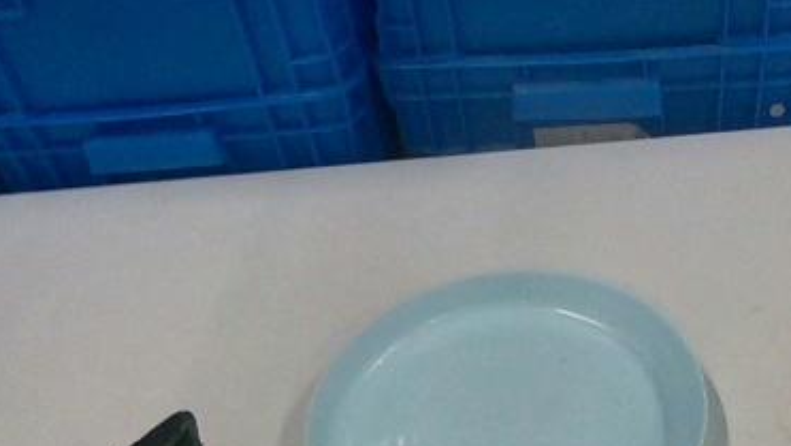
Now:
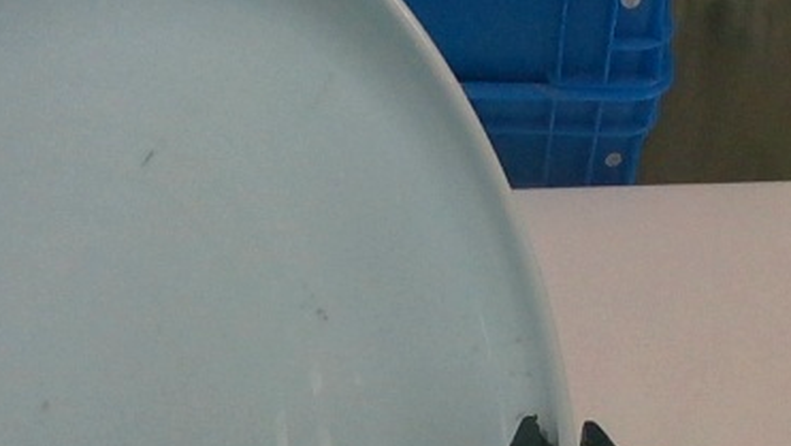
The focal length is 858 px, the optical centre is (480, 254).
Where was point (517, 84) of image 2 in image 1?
[691, 46]
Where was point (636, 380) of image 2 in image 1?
out of view
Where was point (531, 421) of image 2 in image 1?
on the gripper
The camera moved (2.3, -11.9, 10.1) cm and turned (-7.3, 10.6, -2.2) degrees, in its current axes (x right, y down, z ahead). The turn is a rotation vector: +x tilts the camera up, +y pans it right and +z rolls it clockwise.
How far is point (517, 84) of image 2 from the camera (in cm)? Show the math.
Match in image 1: (691, 46)
Lens distortion: small
Corrected for the turn = (691, 46) rotated by (7.3, -10.6, 2.2) degrees = (543, -61)
Parallax in y = -61 − 84 = -145 px
Pixels from centre = -61 − 254 = -315 px
Depth = (focal length × move down − pixels from centre × move ahead) ÷ parallax = (858 × (-11.9) − (-315) × 10.1) ÷ (-145) = (-10210.2 − (-3181.5)) ÷ (-145) = -7028.7 ÷ (-145) = 48.5 cm
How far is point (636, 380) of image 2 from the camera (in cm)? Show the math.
Match in image 1: out of view, so can't triangulate
Depth by eye ≈ 40.6 cm
